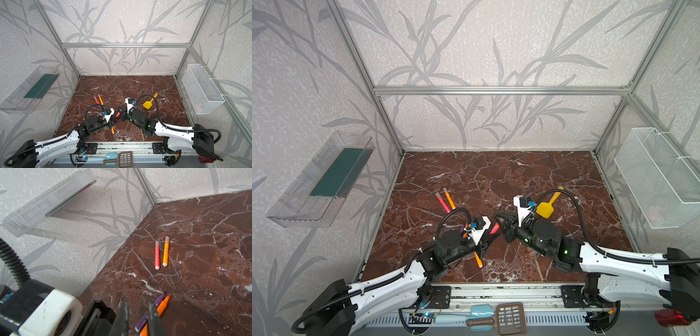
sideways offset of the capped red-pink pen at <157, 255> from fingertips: Right: 84 mm
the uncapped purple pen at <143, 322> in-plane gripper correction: Right: 21 mm, down: 244 mm
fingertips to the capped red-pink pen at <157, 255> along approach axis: 322 mm
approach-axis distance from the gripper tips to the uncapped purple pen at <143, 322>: 129 mm
